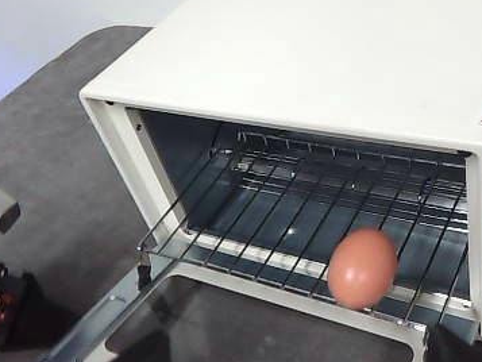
> I'm about to grab the small reddish-brown egg at (363,268). How wide is it?
(1) 3 centimetres (2) 4 centimetres
2
> Straight-line distance, the whole oven at (421,41) to the small reddish-brown egg at (363,268)?
(1) 16 centimetres (2) 4 centimetres (3) 2 centimetres (4) 8 centimetres
1
> What's the camera's distance to the whole oven at (421,41)?
(1) 130 centimetres (2) 72 centimetres (3) 40 centimetres (4) 22 centimetres
3
